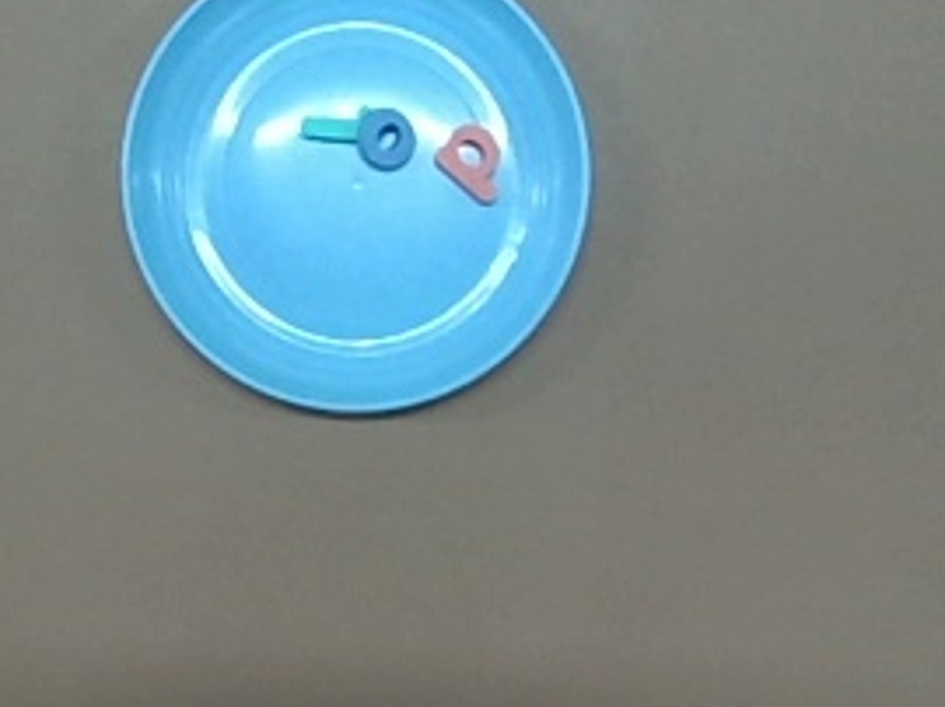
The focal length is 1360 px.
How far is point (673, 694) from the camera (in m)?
0.620
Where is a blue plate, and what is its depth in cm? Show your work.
Pixel: (351, 274)
Edges: (124, 176), (589, 176)
Span in pixels = 589 − 124 = 465 px
Physical span ≈ 19.8 cm
Depth = focal length × physical span / span in pixels = 1360 × 19.8 / 465 = 57.9 cm
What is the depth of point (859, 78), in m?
0.591
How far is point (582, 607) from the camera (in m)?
0.616
